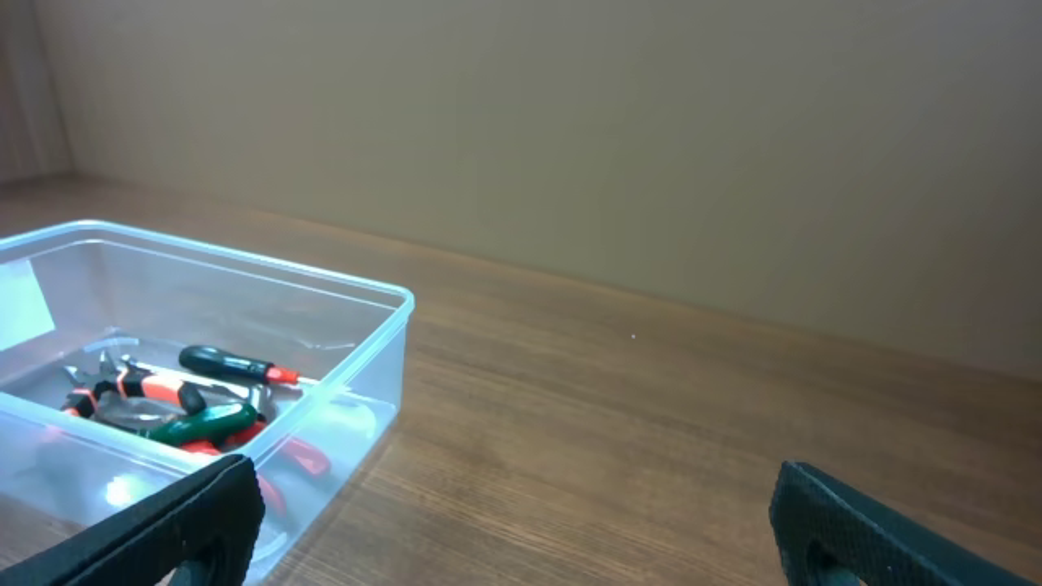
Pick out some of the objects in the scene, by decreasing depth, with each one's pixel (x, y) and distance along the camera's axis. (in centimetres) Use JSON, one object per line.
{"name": "clear plastic bin", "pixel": [70, 293], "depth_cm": 42.9}
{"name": "black red screwdriver", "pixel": [214, 362], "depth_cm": 40.7}
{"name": "orange black pliers", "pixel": [129, 381], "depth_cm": 37.1}
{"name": "green screwdriver", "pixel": [214, 425], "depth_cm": 33.8}

